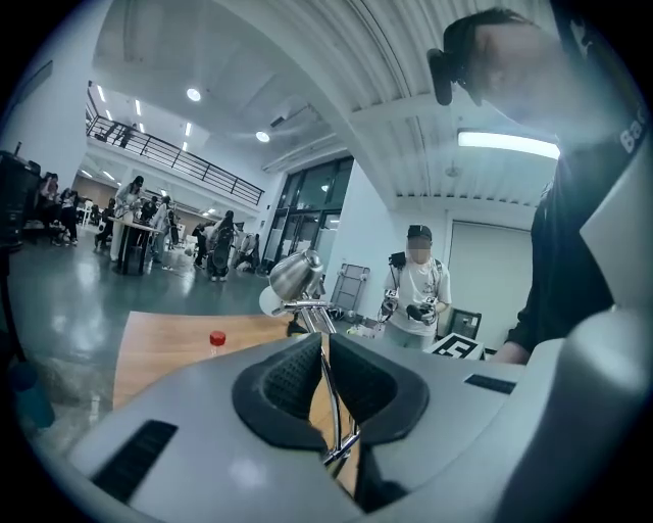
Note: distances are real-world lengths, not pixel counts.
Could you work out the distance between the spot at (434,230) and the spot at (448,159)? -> Taking depth into account, the spot at (434,230) and the spot at (448,159) are 1.23m apart.
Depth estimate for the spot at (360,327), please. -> Along the camera's viewing axis, the spot at (360,327) is 2.31m out.
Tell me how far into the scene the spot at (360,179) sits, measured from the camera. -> From the viewpoint of this photo, the spot at (360,179) is 3.52m away.
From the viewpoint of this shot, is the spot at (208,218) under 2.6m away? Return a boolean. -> false
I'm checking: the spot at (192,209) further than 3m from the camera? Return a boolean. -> true
